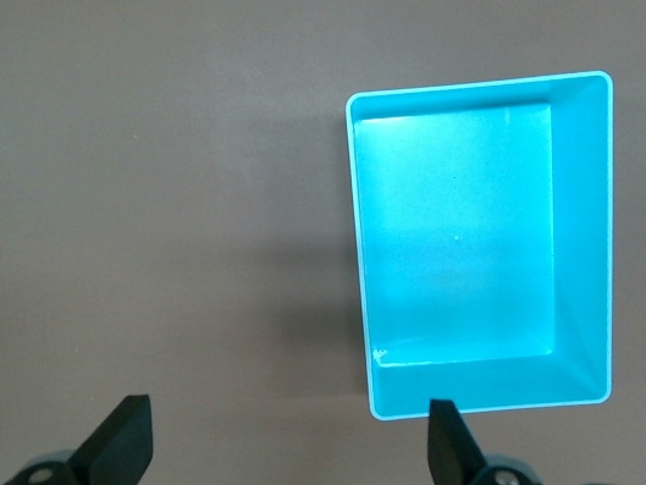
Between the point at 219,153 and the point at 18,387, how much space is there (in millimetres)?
387

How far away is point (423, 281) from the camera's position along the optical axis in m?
0.551

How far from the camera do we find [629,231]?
1.759 ft

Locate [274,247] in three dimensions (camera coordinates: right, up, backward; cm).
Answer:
(-5.6, -0.6, -54.8)

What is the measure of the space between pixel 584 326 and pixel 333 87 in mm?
372

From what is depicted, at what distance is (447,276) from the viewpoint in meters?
0.549

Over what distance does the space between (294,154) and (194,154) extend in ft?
0.372

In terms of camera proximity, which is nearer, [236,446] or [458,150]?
[458,150]

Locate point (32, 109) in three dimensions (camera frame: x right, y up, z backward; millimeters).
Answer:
(-328, 150, -529)

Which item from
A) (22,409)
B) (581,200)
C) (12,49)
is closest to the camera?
(581,200)

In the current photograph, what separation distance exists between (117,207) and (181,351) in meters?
0.186

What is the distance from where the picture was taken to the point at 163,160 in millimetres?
535

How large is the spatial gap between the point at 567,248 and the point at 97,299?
543mm

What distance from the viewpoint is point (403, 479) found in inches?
23.34

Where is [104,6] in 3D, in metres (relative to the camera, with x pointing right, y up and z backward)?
(-0.238, 0.257, -0.509)

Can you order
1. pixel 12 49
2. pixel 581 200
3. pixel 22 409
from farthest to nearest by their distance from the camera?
1. pixel 22 409
2. pixel 12 49
3. pixel 581 200

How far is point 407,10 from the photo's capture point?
503 mm

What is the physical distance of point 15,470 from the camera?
0.603 m

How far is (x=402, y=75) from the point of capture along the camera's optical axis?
51.4cm

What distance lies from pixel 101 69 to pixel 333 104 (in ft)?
0.854

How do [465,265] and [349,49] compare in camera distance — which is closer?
[349,49]

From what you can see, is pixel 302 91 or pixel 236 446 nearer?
pixel 302 91

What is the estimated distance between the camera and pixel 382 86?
517 mm
